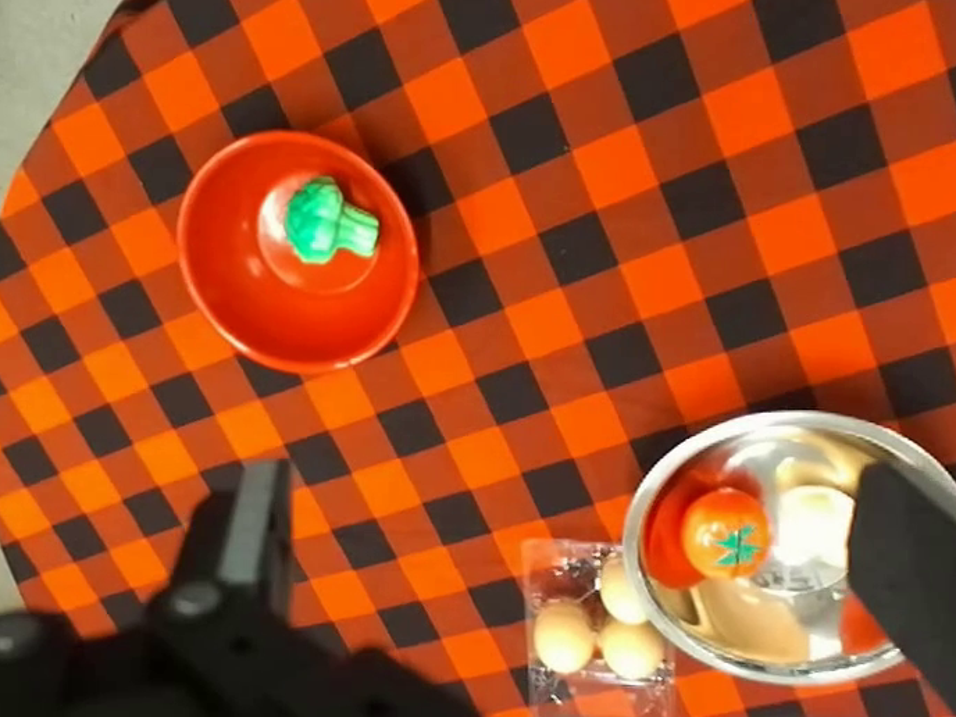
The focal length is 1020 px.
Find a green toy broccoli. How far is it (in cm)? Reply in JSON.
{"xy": [327, 225], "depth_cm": 62.3}
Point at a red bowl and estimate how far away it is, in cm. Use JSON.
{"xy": [309, 320], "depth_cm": 70.8}
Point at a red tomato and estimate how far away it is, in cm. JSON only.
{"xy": [723, 521], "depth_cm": 65.1}
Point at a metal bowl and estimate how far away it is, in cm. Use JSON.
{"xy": [753, 625], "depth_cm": 68.6}
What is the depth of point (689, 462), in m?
0.663
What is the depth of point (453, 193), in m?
0.667
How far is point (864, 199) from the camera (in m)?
0.604
